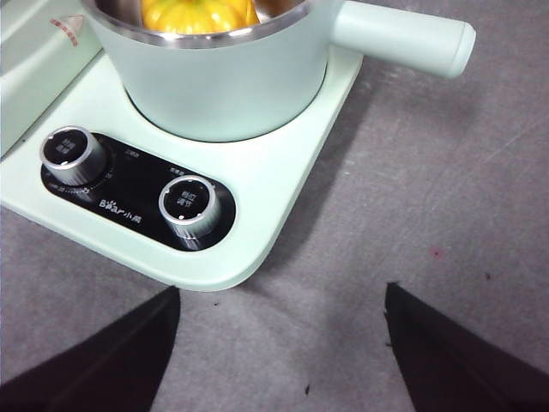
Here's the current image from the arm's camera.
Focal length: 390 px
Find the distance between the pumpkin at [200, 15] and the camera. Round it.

roughly 25 cm

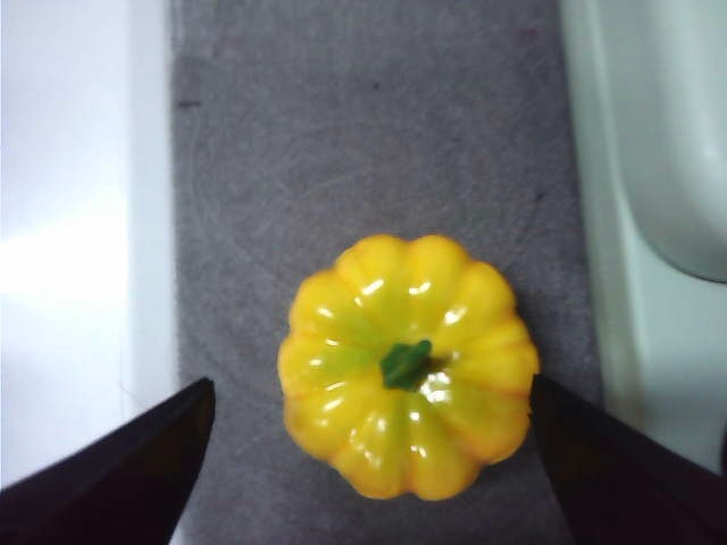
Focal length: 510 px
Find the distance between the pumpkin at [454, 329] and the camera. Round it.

roughly 14 cm

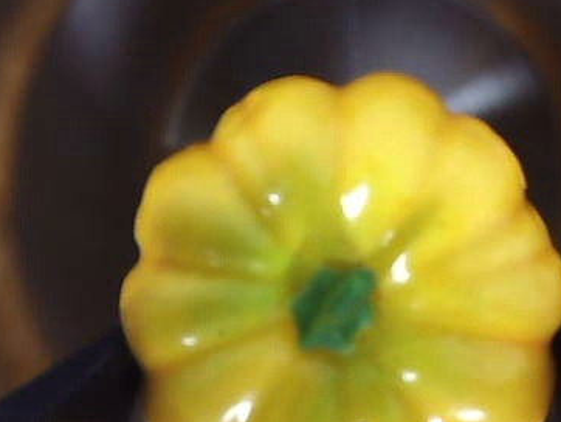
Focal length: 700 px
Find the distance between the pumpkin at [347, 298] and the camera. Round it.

roughly 10 cm

